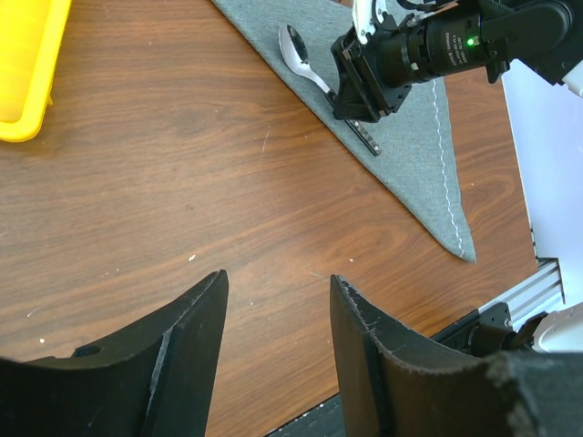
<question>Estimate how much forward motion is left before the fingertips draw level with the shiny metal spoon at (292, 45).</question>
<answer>0.359 m more.</answer>
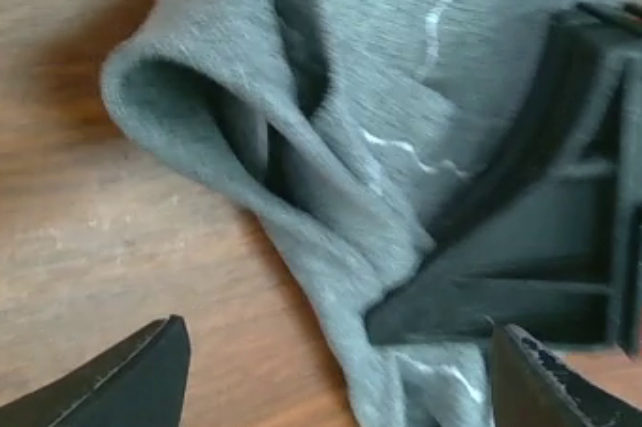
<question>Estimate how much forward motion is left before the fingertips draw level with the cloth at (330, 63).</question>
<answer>0.093 m more.</answer>
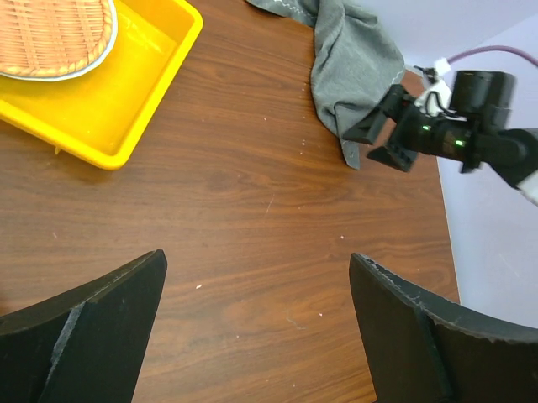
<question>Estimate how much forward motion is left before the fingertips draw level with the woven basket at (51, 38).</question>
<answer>0.283 m more.</answer>
